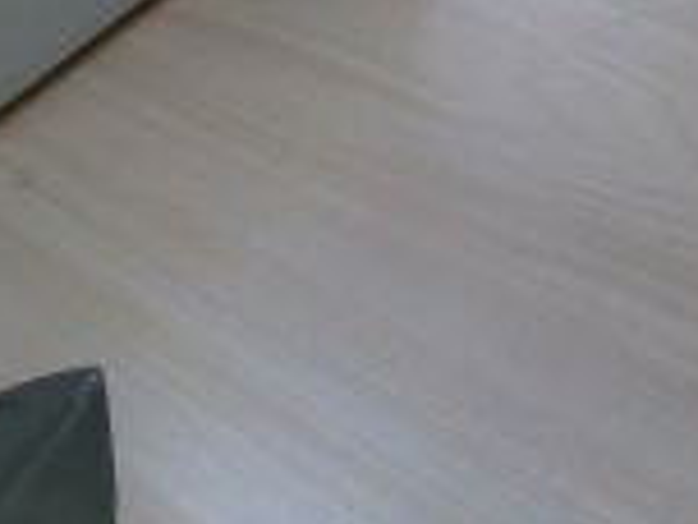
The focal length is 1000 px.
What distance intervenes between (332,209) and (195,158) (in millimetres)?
41

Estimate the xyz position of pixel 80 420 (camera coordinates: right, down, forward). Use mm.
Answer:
(-24, 15, 92)

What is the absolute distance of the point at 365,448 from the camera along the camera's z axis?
19.6 centimetres

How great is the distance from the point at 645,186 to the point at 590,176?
1.3 cm

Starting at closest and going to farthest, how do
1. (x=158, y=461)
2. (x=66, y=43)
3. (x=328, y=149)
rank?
(x=158, y=461) < (x=328, y=149) < (x=66, y=43)

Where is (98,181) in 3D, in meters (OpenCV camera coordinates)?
(-0.062, -0.019, 0.255)

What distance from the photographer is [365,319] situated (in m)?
0.22

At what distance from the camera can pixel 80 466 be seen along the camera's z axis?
92mm

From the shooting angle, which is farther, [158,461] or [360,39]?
[360,39]

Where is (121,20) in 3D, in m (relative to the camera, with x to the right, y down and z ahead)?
(-0.064, -0.068, 0.296)

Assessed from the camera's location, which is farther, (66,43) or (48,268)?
(66,43)

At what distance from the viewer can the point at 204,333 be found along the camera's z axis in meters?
0.22

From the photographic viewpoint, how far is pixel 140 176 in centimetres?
25.4

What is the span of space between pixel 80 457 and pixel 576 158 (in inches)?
6.76

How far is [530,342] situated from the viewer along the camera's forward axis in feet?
0.68

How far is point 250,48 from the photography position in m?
0.28

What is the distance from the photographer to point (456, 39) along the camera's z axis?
0.27 meters

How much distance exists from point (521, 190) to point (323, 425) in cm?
7.5

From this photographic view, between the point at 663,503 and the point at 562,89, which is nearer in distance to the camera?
the point at 663,503

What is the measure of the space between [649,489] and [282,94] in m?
0.14

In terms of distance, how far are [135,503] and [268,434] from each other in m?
0.03

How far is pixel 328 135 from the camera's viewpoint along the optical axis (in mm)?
255

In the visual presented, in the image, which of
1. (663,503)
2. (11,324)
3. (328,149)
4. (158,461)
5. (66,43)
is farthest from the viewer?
(66,43)
